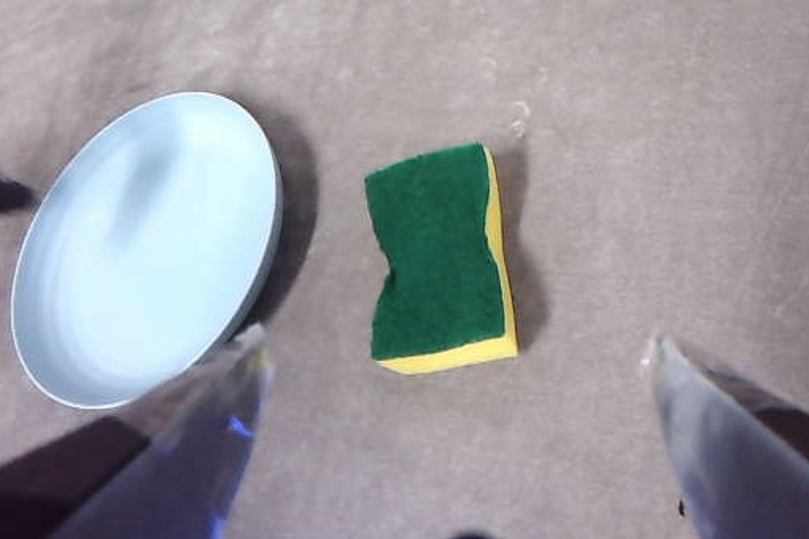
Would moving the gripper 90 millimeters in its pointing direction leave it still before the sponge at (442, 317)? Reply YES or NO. YES
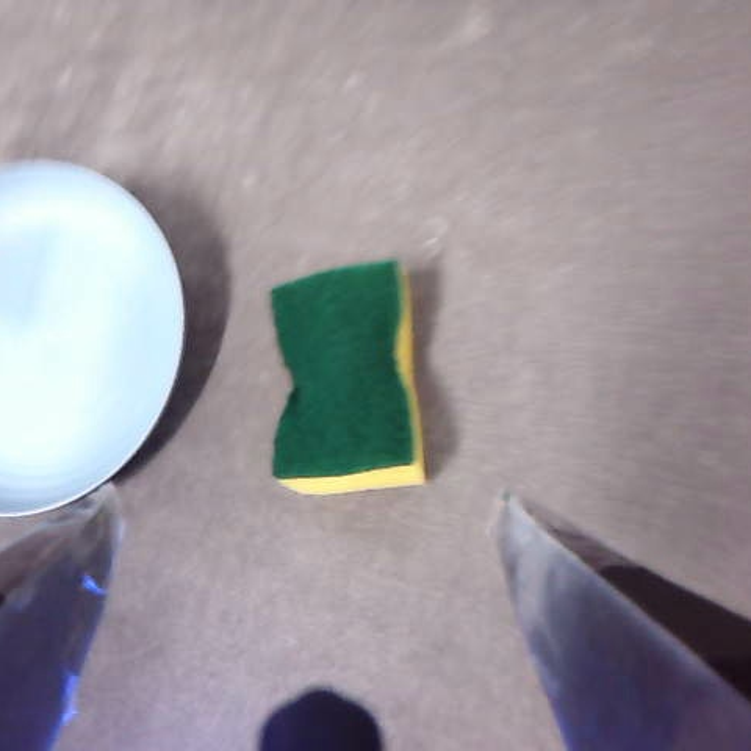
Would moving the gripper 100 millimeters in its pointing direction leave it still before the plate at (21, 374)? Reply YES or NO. YES
